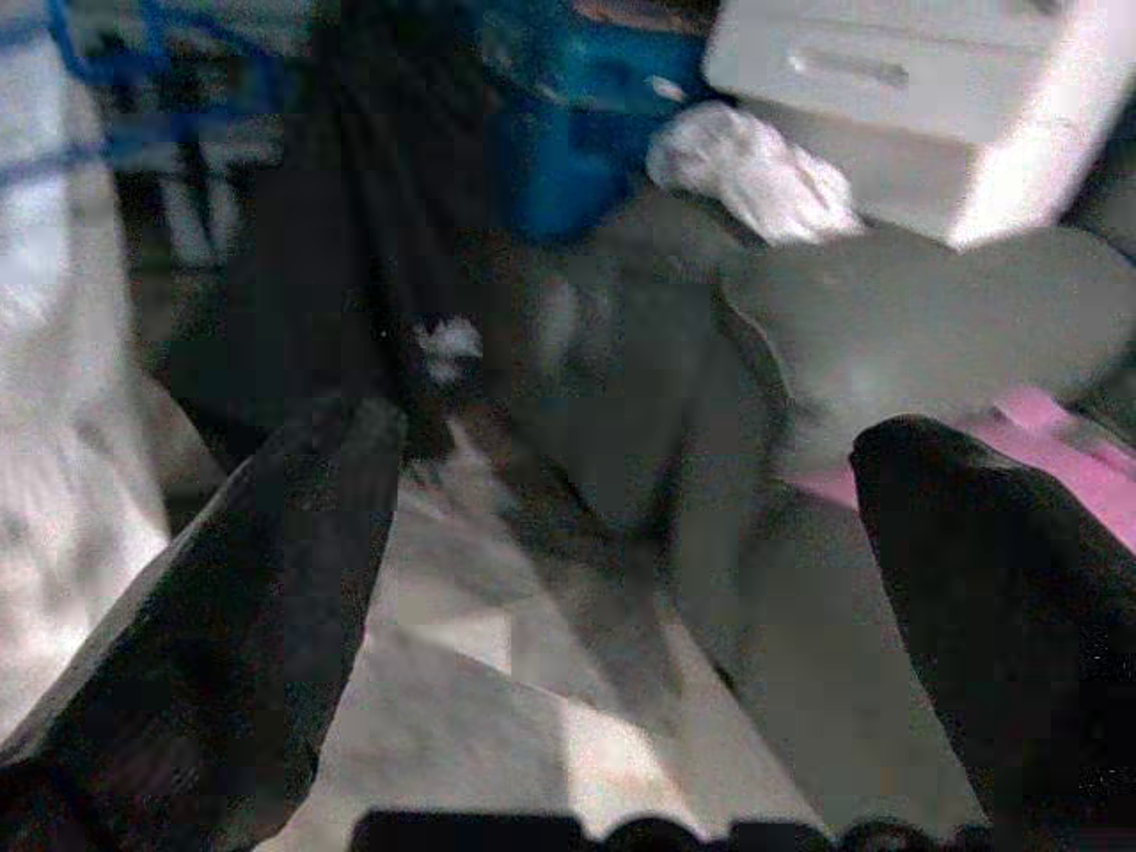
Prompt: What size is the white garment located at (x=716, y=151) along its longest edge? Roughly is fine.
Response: 26 centimetres

